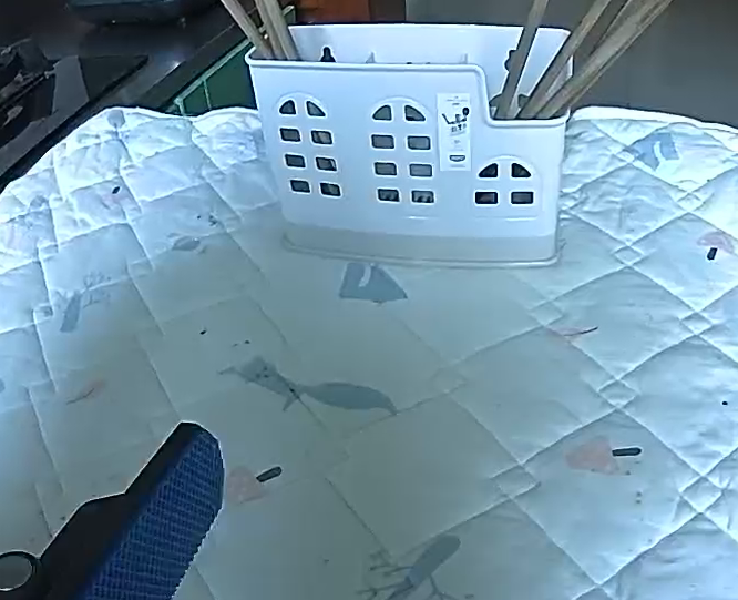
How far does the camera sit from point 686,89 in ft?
7.701

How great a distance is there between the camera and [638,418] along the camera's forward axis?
336mm

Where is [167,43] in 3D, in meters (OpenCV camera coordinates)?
(-0.311, -0.368, 0.936)

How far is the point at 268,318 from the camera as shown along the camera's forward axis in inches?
17.01

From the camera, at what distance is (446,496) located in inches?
12.59

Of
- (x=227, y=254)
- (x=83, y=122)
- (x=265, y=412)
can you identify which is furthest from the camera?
(x=83, y=122)

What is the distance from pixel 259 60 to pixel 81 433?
248mm

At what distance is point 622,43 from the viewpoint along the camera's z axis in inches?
11.80

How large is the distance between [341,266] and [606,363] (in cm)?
18.8

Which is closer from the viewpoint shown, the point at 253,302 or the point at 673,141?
the point at 253,302

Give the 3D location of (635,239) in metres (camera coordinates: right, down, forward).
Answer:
(0.185, -0.041, 0.449)

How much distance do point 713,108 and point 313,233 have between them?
228.6 centimetres

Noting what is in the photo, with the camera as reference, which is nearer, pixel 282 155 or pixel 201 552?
pixel 201 552

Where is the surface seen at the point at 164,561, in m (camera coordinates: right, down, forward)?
(-0.032, 0.039, 0.095)

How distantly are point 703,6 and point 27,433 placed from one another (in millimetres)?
3770

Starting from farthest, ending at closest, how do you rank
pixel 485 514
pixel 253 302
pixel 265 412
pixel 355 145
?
pixel 253 302, pixel 355 145, pixel 265 412, pixel 485 514

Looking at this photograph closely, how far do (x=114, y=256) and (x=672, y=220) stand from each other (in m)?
0.418

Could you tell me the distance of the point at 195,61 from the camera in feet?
2.940

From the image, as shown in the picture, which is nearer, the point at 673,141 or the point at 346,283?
the point at 346,283

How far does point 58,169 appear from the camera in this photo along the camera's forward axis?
618 millimetres

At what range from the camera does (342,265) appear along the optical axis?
0.463 m

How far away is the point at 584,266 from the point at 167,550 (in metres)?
0.387

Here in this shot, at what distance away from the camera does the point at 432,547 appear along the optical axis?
300 millimetres
